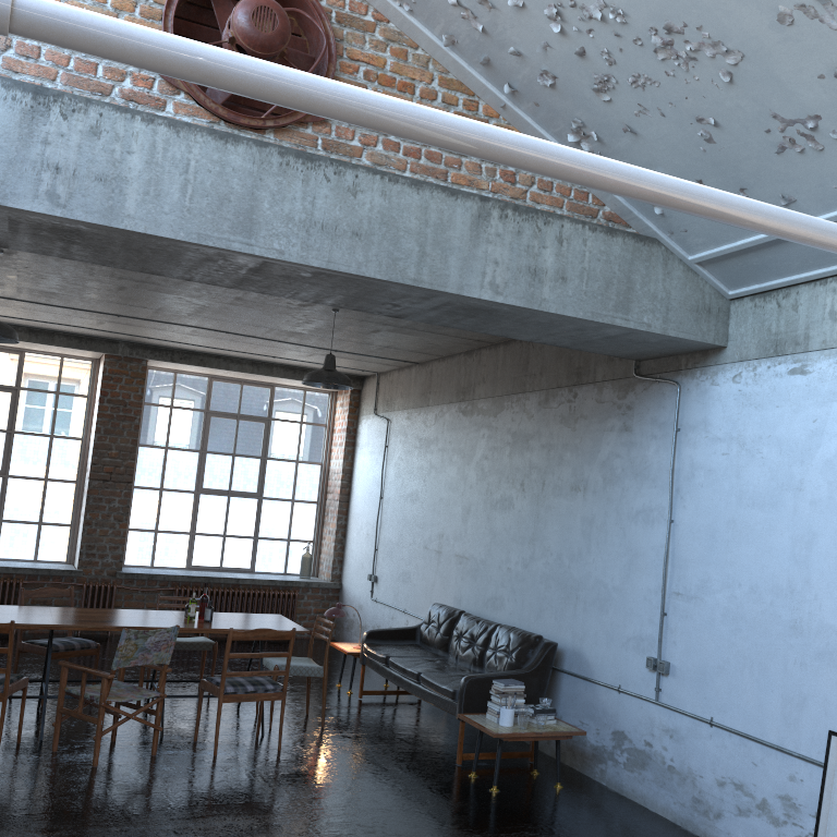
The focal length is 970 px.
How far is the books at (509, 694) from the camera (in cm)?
769.4
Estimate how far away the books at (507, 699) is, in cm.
769.7
